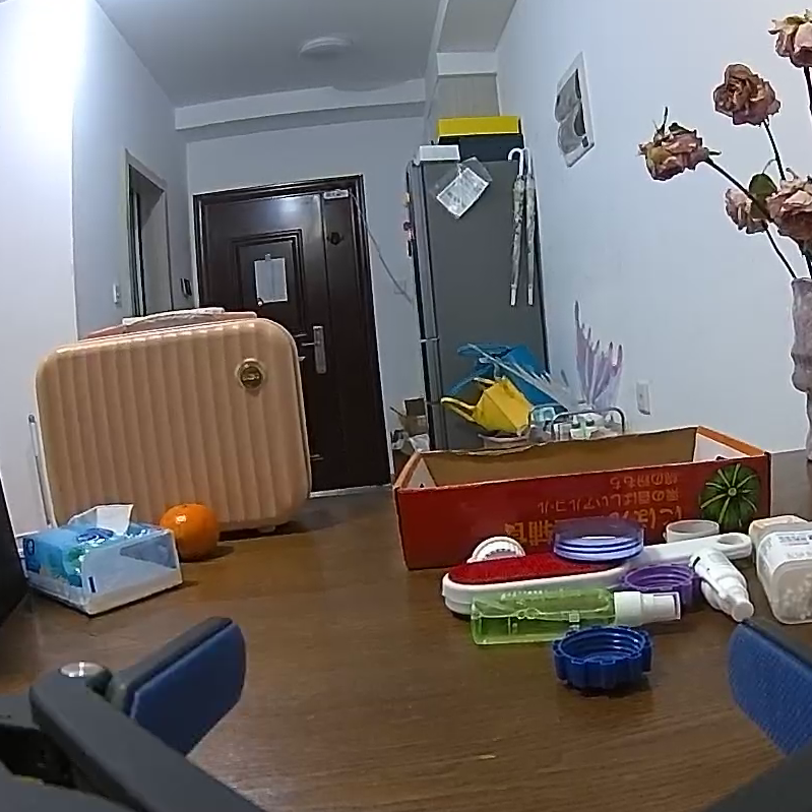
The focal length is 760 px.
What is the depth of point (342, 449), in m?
5.154
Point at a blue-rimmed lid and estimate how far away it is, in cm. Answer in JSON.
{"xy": [603, 654], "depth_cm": 39.8}
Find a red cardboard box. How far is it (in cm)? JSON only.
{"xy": [455, 498], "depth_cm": 62.3}
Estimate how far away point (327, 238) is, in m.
5.011
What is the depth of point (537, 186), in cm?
332.3
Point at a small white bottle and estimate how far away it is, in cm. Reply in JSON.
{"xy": [811, 572], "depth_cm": 43.7}
